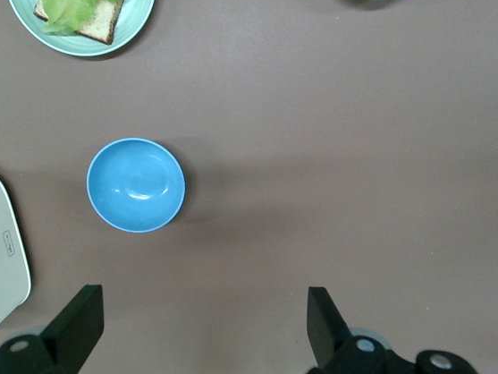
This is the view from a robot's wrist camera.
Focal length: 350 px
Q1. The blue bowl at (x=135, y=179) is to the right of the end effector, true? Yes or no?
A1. no

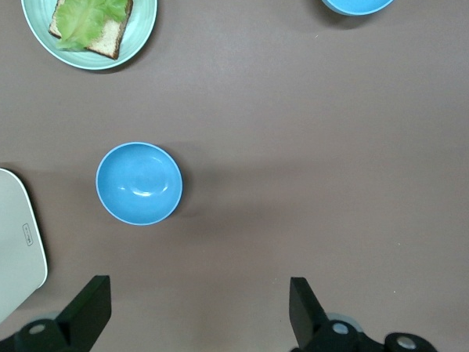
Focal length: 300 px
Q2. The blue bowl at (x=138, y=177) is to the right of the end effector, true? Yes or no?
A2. no

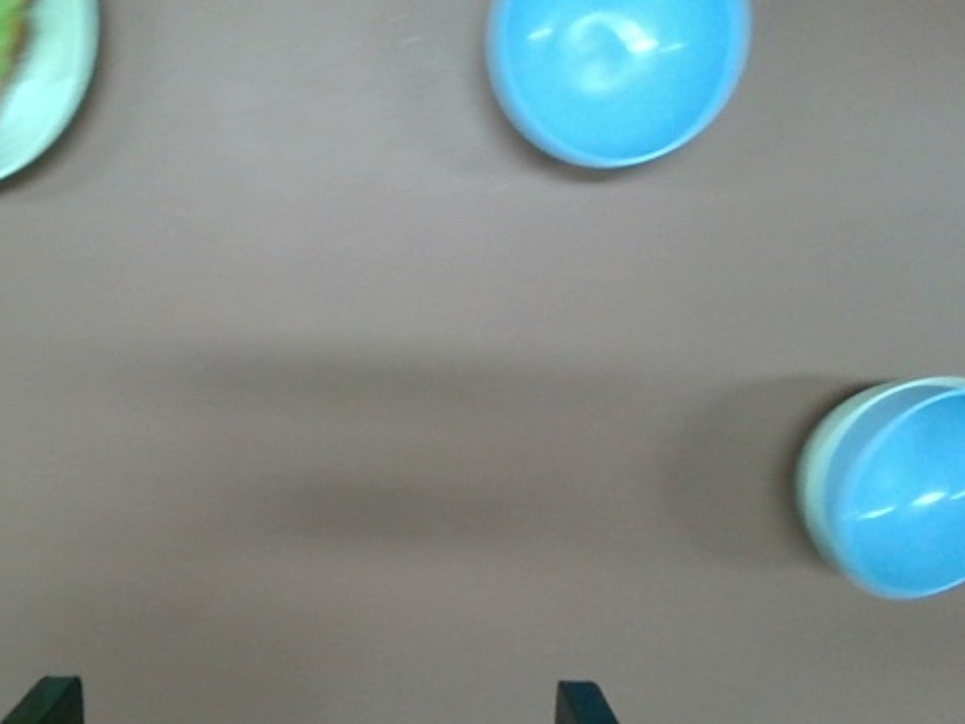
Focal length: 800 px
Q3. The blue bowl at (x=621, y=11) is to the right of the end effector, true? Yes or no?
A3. yes

